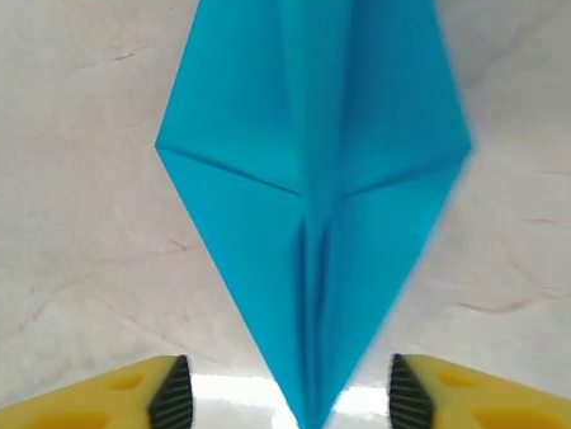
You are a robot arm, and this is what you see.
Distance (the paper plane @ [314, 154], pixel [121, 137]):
8.2 cm
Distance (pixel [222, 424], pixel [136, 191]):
10.3 cm
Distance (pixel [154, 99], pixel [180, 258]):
6.5 cm
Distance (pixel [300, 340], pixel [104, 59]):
13.5 cm
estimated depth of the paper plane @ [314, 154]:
17.5 cm
